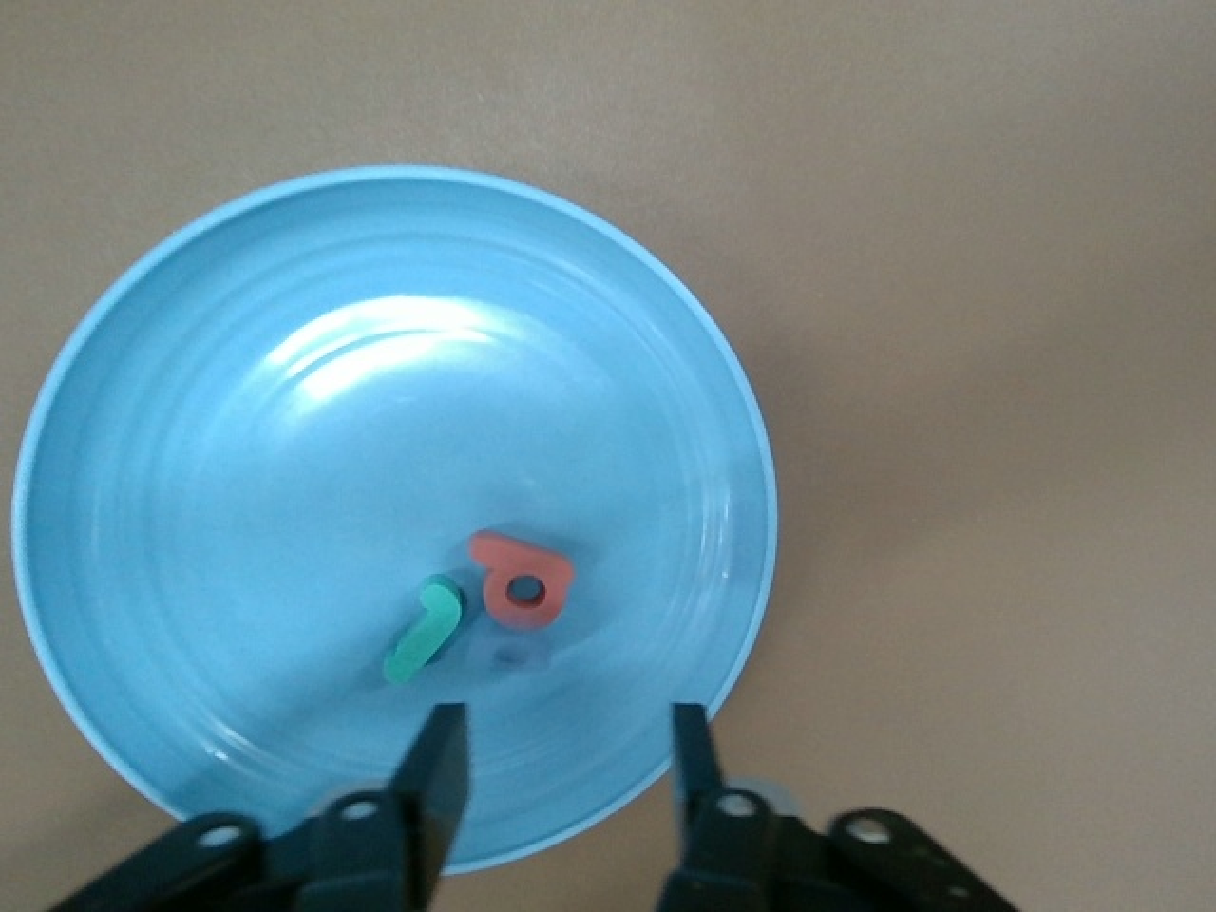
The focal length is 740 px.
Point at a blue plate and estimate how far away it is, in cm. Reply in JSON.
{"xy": [230, 380], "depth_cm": 19.7}
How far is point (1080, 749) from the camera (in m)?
0.290
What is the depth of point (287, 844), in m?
0.115
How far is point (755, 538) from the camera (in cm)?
22.5
